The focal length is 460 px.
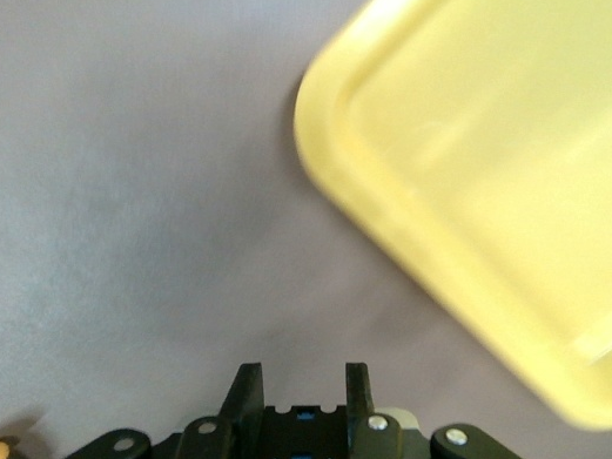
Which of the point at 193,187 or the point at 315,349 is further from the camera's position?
the point at 315,349

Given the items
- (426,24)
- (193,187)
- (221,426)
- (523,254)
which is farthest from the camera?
(523,254)

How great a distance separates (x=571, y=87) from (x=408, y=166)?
0.083 meters

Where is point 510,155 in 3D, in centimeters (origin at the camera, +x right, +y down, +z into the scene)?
(9.8, -3.6, 21.2)

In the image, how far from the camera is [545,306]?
0.247m

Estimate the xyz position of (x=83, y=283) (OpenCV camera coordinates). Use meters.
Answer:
(-0.108, 0.026, 0.228)

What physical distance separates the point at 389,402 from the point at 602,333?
0.433ft

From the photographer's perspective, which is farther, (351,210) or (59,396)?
(59,396)

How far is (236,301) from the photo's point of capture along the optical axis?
0.773 ft

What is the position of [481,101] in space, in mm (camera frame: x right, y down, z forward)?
(80, -58, 201)

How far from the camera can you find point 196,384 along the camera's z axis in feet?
0.838

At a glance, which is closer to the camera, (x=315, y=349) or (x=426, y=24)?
(x=426, y=24)

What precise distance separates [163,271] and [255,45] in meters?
0.116

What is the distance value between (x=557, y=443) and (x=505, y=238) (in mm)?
161

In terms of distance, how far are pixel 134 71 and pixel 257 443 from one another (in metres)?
0.151

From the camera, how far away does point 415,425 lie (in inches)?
6.49

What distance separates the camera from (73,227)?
0.216 metres

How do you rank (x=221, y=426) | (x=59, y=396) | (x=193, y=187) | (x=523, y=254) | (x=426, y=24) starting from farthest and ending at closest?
(x=59, y=396) → (x=523, y=254) → (x=193, y=187) → (x=426, y=24) → (x=221, y=426)

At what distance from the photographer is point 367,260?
229 mm

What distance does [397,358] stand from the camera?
0.255m

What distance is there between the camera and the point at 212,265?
227mm

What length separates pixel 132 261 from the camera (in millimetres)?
225

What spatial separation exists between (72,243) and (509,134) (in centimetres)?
21.2
